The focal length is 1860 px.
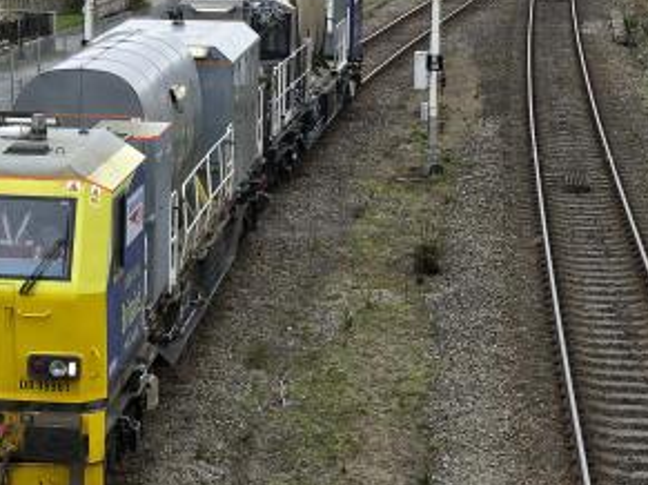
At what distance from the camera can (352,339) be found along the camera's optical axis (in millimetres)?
20964

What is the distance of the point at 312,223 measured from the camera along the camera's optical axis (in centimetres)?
2697

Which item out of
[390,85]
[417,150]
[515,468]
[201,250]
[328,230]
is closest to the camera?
[515,468]

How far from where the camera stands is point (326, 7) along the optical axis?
113ft

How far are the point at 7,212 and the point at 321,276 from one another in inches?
382

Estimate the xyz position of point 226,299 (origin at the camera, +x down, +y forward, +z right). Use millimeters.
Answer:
(686, 22452, -1184)

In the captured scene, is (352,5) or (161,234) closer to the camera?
(161,234)

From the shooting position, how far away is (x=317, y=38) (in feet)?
108

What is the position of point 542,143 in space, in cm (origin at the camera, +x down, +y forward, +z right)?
(-180, 3413, 394)

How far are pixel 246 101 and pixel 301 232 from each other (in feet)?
10.0

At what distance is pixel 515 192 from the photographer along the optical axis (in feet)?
97.6

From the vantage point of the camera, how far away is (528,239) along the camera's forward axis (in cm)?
2638

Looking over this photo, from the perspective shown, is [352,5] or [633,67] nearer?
[352,5]

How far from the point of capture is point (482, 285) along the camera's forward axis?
23.6 meters

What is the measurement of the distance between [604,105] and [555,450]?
21955 millimetres

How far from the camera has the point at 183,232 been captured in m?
19.1

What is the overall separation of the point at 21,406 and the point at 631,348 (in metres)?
8.73

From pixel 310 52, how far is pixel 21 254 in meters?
17.7

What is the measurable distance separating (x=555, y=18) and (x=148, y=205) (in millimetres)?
38908

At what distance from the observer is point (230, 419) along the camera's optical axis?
18.1 meters

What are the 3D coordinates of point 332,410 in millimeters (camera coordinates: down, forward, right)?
(1658, 18482, 82)

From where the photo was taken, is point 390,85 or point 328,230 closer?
point 328,230

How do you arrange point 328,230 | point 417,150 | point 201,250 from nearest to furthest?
point 201,250 → point 328,230 → point 417,150
